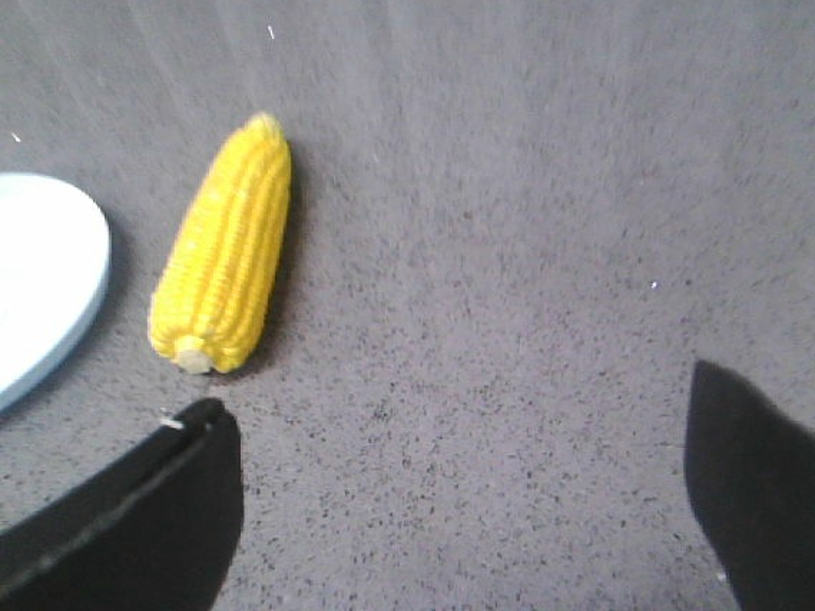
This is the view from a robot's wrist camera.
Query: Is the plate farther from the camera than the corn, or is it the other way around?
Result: plate
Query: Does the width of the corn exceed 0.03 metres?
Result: Yes.
